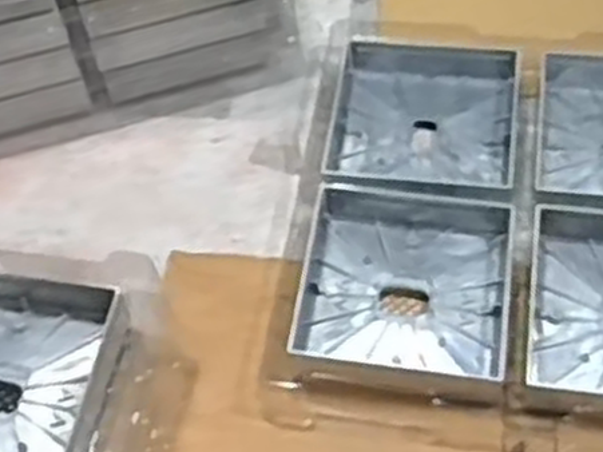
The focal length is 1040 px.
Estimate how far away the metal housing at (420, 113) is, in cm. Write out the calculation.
Edge pixels: (335, 112), (514, 111)
Physical size ≈ 13.6 cm
Size in pixels = √((514 − 335)² + (112 − 111)²) = 179 px
Depth = focal length × physical size ÷ size in pixels = 1040 × 13.6 ÷ 179 = 79.0 cm
